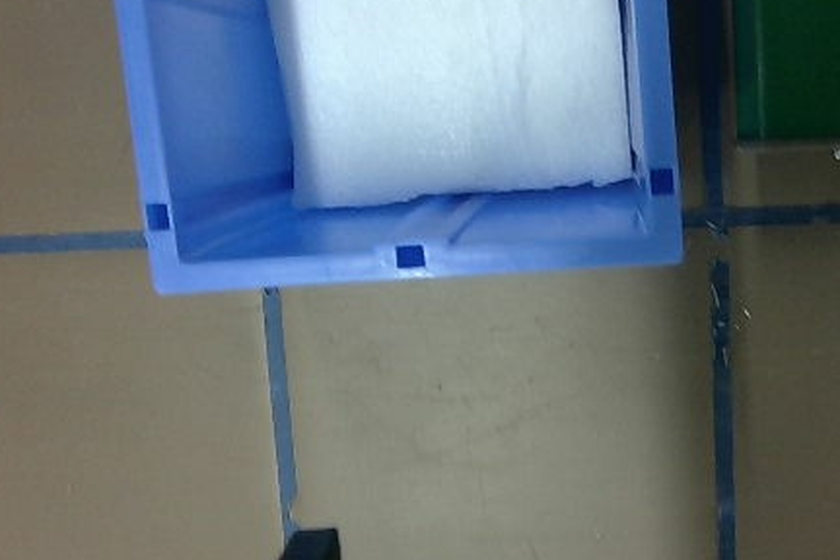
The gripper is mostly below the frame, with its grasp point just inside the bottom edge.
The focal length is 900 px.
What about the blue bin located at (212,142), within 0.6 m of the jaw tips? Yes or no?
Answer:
Yes.
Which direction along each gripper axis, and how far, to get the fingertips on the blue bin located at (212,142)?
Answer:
Left 0.142 m, up 0.067 m, forward 0.201 m.
